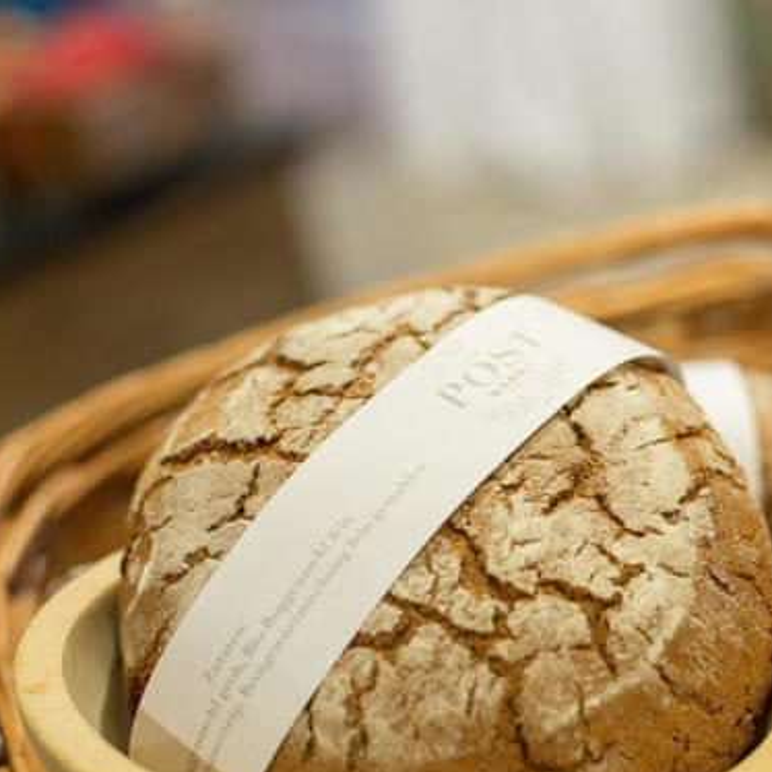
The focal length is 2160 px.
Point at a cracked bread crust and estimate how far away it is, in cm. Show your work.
Location: (498, 599)
Edges: (139, 481), (770, 686)
Size in the image = √((770 - 139)² + (686 - 481)²) = 663 px
Real size ≈ 22.0 cm
Depth = focal length × real size / size in the image = 2160 × 22.0 / 663 = 71.7 cm
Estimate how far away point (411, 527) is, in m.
0.719
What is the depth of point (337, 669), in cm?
70.6
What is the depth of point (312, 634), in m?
0.710
